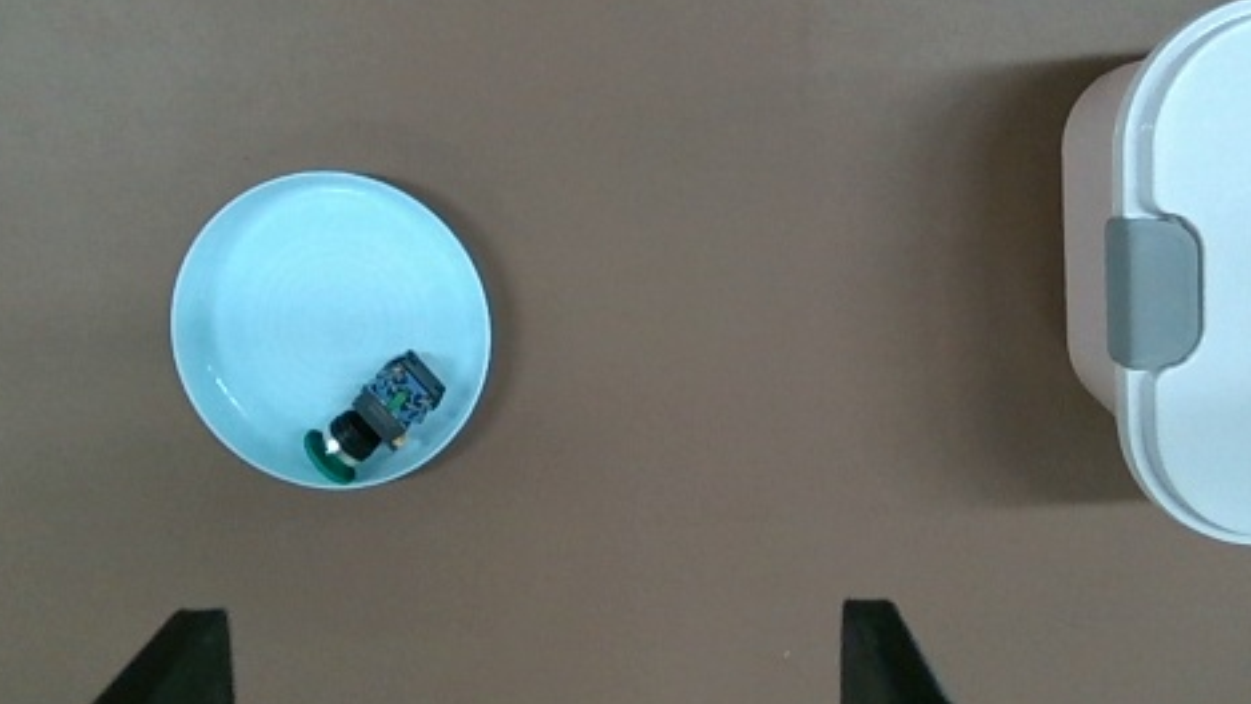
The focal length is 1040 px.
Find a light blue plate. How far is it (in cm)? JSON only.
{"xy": [324, 276], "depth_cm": 60.1}
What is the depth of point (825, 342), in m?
0.60
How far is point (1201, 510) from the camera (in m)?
0.44
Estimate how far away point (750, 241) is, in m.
0.59
